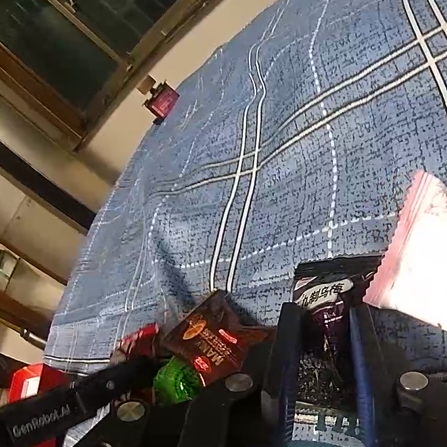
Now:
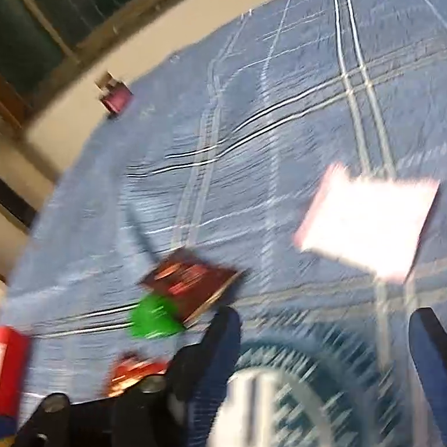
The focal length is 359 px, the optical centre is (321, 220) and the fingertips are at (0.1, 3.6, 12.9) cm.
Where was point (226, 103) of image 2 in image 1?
[269, 93]
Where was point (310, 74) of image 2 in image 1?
[372, 43]
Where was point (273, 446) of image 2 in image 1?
out of view
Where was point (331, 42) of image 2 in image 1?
[394, 1]
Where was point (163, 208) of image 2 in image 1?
[198, 236]
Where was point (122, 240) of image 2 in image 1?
[153, 275]
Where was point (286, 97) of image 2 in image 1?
[344, 78]
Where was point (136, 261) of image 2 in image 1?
[168, 303]
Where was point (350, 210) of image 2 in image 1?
out of view
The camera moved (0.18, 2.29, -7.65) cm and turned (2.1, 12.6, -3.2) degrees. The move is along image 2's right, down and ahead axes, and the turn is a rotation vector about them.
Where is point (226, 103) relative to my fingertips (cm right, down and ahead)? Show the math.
Match in image 1: (269, 93)
Lens distortion: too large to triangulate
Depth ≈ 32.6 cm
Right of the camera ≈ -9.2 cm
Down from the camera ≈ -11.4 cm
From the fingertips = (right, down, depth) - fingertips = (-9.2, -11.4, 32.6) - (0.1, 3.6, 12.9) = (-9.3, -15.0, 19.7) cm
If I closed now, would that point be between the fingertips? no
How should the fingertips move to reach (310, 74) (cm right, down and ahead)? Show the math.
Match in image 1: (372, 43)
Lens distortion: too large to triangulate
Depth ≈ 26.9 cm
Right of the camera ≈ -0.9 cm
Down from the camera ≈ -11.7 cm
From the fingertips = (right, down, depth) - fingertips = (-0.9, -11.7, 26.9) - (0.1, 3.6, 12.9) = (-1.0, -15.3, 14.0) cm
If I closed now, would that point be between the fingertips? no
